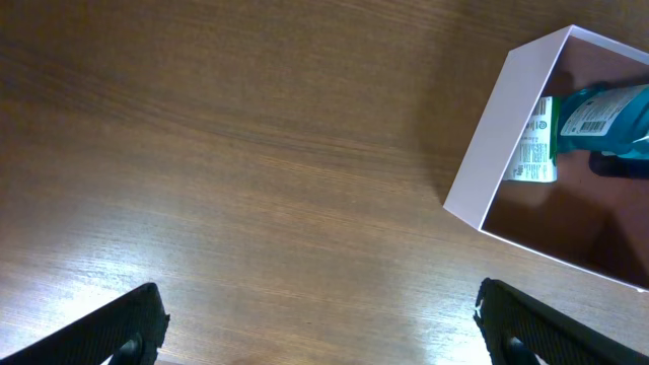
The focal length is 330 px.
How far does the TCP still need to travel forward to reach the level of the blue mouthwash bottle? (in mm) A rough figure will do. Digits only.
222

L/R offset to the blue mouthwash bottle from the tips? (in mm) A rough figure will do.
right: 252

